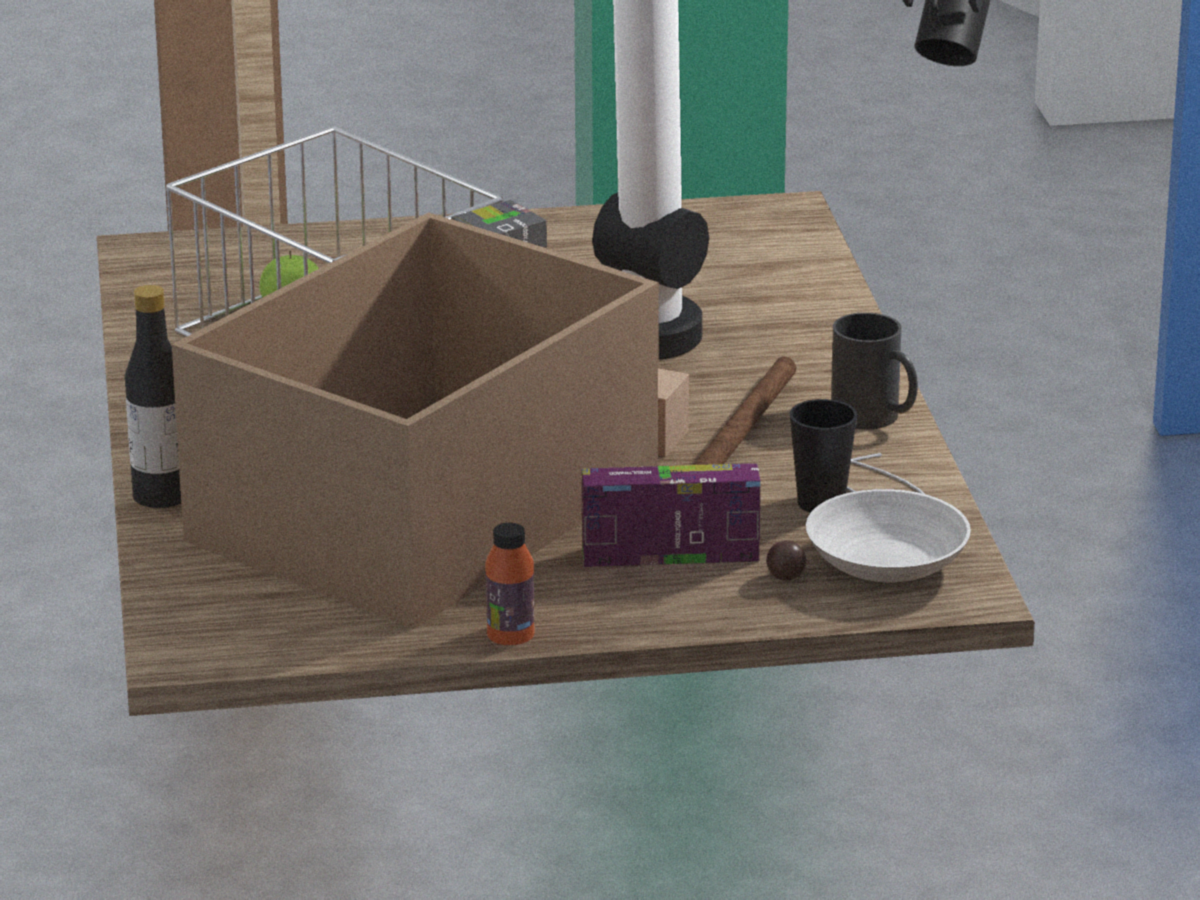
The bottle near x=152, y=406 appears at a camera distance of 386 cm.
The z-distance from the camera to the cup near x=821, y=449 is 386 cm.
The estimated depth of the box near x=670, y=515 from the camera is 378 cm.
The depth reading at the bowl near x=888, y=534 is 385 cm.
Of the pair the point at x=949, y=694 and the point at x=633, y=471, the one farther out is the point at x=949, y=694.
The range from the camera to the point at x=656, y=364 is 392 cm.
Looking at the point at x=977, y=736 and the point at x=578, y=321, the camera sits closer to the point at x=578, y=321.
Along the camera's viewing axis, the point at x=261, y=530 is 377 cm out.
